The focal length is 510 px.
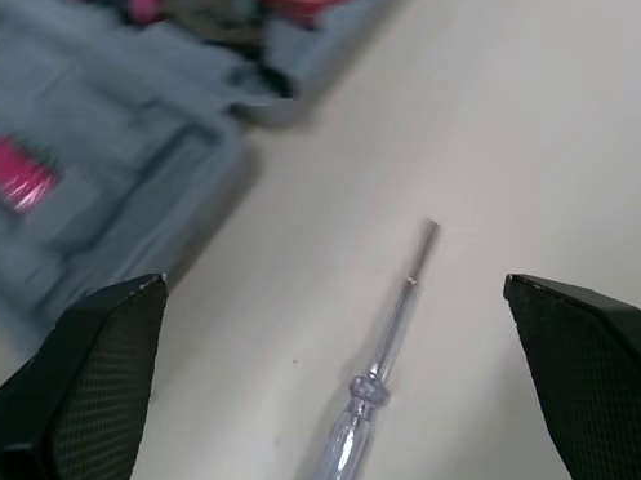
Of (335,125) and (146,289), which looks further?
(335,125)

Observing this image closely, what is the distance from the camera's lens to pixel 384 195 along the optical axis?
18.4 centimetres

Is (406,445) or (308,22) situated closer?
(406,445)

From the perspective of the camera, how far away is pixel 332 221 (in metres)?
0.183

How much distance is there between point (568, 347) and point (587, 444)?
0.015 metres

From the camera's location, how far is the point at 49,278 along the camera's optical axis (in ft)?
0.620

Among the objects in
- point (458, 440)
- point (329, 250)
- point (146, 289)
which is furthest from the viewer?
point (329, 250)

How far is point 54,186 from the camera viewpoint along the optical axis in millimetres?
203

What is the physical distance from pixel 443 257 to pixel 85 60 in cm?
18.6

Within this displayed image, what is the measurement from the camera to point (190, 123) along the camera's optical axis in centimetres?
20.3

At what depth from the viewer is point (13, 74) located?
23.6 centimetres

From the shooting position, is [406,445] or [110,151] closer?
[406,445]

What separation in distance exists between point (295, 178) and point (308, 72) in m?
0.045

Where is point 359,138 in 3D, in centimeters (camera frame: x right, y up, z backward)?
(1.4, 3.9, -19.4)

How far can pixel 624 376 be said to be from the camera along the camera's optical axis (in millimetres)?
69

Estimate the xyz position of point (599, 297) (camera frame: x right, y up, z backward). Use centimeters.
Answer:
(4.6, -0.9, -8.4)

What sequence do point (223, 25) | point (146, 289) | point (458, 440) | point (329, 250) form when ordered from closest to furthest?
point (146, 289)
point (458, 440)
point (329, 250)
point (223, 25)

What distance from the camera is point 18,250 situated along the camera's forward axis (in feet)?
0.647

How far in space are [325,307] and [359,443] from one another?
0.045m

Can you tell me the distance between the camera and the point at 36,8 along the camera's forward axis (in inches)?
9.87

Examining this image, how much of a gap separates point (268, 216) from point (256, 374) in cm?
5.8

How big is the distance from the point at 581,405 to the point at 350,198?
11.8 cm

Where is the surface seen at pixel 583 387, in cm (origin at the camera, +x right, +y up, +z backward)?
(4.0, -2.3, -7.9)
